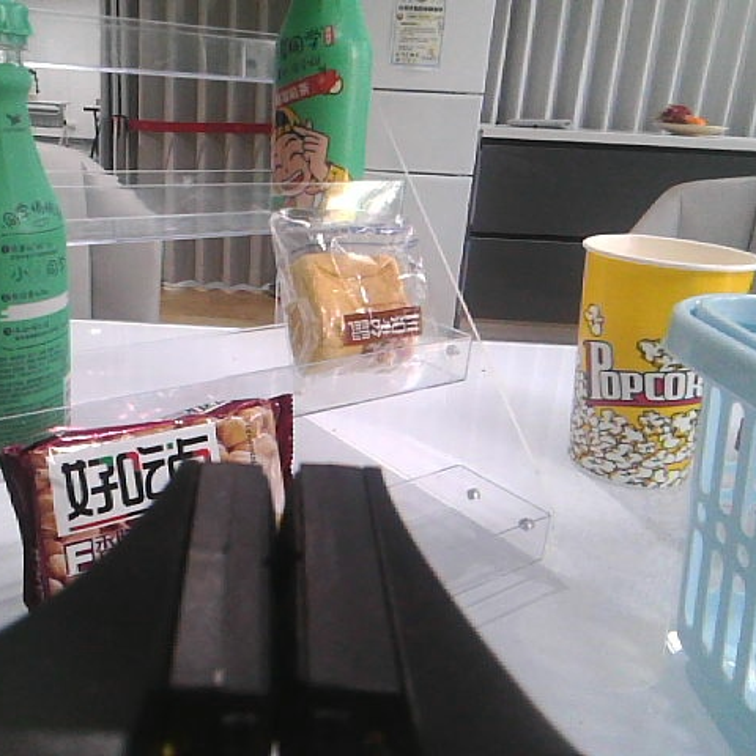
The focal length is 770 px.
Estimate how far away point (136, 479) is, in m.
0.342
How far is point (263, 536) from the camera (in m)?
0.093
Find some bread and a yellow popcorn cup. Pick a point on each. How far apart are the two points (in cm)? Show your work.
Bread: pixel (352, 300), depth ≈ 47.4 cm
Yellow popcorn cup: pixel (643, 353), depth ≈ 55.4 cm
Difference across the image ≈ 21.7 cm
Depth difference = 55.4 - 47.4 = 8.0 cm
Total distance = √(difference across the image² + depth difference²) = √(21.7² + 8.0²) = 23.1 cm
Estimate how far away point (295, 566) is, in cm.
8.7
